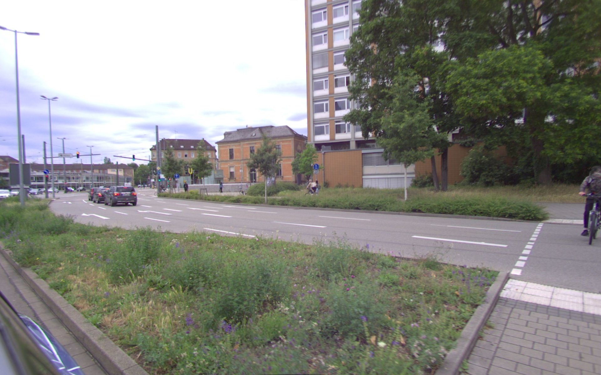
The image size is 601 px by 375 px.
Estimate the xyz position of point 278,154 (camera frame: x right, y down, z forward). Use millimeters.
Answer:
(-1260, -2339, 23204)

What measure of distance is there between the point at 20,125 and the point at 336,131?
4406 centimetres

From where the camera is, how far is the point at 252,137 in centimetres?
7018

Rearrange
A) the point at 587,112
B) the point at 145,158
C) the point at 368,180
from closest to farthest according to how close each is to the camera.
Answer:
the point at 587,112, the point at 368,180, the point at 145,158

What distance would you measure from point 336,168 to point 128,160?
102 feet

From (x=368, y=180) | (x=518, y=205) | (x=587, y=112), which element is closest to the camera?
(x=518, y=205)

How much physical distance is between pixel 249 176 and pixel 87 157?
3284cm

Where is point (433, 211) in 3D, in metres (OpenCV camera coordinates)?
(6.38, 1.14, 14.44)

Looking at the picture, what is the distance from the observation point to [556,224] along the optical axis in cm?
1130

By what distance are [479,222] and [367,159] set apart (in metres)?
24.2

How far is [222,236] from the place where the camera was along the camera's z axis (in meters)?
9.79

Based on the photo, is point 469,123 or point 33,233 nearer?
point 33,233

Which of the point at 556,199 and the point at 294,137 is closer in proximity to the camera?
the point at 556,199

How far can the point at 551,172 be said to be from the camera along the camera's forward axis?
21312 mm

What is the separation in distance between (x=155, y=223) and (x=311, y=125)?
40.5 metres

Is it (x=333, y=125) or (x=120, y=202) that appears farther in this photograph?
(x=333, y=125)

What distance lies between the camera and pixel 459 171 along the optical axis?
3177 cm

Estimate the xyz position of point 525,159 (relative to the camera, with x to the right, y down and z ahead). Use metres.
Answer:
(20.32, -2.30, 27.61)

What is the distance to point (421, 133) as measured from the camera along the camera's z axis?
14.7 meters

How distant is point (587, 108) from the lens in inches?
619

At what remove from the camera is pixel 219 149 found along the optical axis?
74.1 meters

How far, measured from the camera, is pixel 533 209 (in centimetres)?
1178

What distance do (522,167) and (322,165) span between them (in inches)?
724
